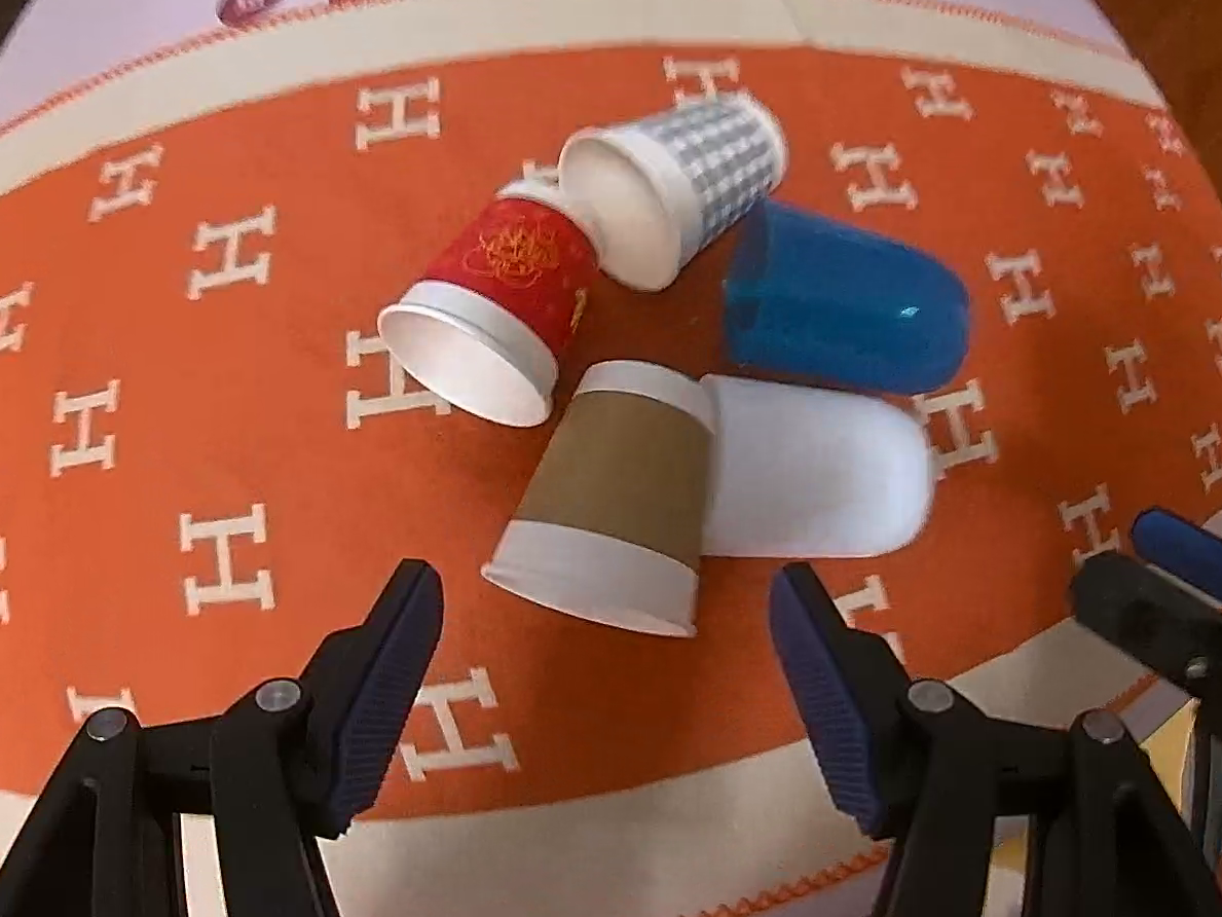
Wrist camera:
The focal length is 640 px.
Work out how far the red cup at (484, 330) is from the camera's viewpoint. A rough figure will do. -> Maybe 20 cm.
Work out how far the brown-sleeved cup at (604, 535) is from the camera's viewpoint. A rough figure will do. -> Maybe 19 cm.
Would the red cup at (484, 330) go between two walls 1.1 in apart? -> No.
